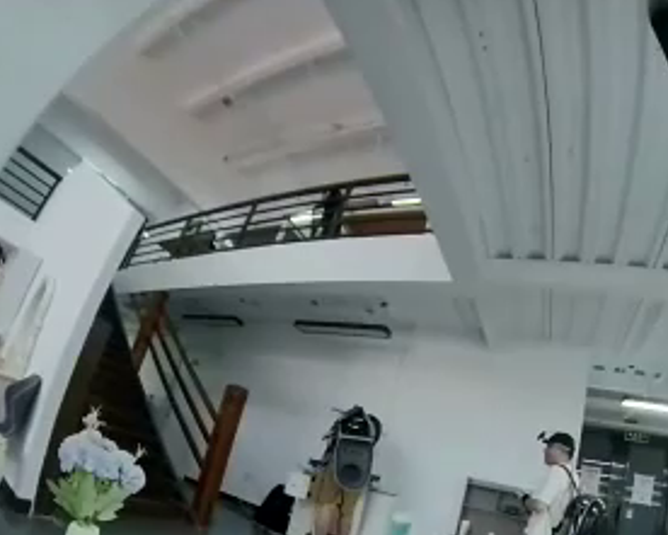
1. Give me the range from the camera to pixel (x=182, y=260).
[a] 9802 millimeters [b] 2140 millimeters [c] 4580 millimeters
[c] 4580 millimeters
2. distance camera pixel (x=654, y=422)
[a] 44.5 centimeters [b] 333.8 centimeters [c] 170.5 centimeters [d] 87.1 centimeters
[b] 333.8 centimeters
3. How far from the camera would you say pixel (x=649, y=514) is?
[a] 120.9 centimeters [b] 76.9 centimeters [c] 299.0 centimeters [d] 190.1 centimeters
[c] 299.0 centimeters
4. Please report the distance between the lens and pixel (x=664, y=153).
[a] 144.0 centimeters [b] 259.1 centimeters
[a] 144.0 centimeters
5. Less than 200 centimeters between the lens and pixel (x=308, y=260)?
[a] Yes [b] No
[b] No
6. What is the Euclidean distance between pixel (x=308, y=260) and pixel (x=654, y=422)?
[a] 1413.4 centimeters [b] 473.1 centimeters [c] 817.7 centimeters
[b] 473.1 centimeters
